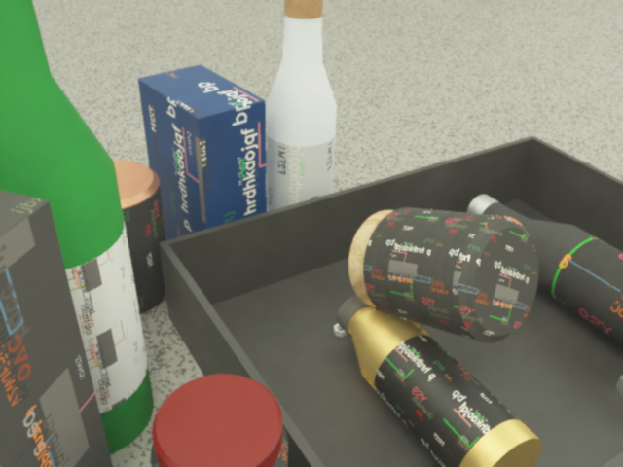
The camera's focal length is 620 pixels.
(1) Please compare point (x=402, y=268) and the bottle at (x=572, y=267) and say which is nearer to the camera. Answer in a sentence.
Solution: Looking at point (x=402, y=268) and the bottle at (x=572, y=267), the camera sits closer to point (x=402, y=268).
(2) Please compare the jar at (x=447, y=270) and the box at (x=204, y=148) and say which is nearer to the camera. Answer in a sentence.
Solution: Looking at the jar at (x=447, y=270) and the box at (x=204, y=148), the camera sits closer to the jar.
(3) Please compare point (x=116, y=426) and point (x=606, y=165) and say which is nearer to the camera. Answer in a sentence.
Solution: Looking at point (x=116, y=426) and point (x=606, y=165), the camera sits closer to point (x=116, y=426).
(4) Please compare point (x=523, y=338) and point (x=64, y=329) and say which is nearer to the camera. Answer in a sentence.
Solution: Looking at point (x=523, y=338) and point (x=64, y=329), the camera sits closer to point (x=64, y=329).
